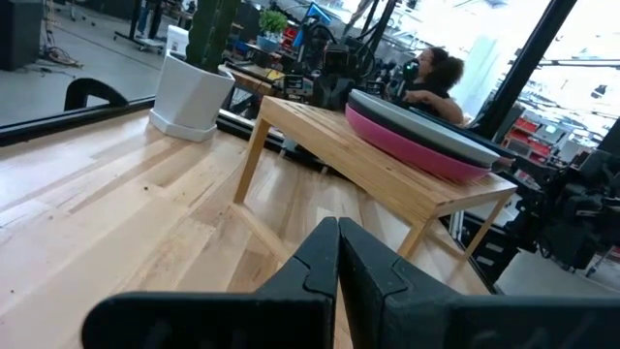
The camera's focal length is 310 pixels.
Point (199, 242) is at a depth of 371 millimetres.
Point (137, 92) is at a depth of 3334 millimetres.
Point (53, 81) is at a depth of 2895 millimetres.
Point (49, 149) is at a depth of 420 millimetres.
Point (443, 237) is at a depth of 685 millimetres.
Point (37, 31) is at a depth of 3059 millimetres.
